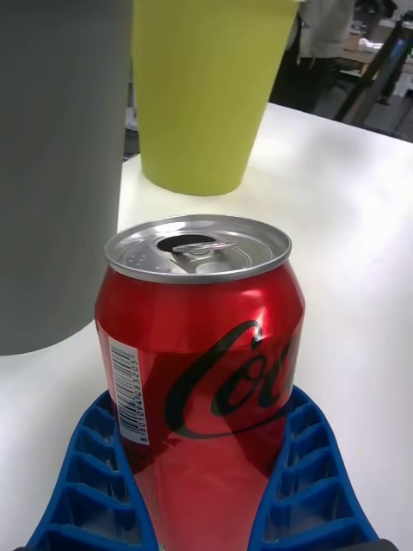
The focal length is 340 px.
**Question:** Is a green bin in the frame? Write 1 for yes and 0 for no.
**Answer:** 1

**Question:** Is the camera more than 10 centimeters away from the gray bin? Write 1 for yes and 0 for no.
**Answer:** 1

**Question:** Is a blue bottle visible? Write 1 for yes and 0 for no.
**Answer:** 0

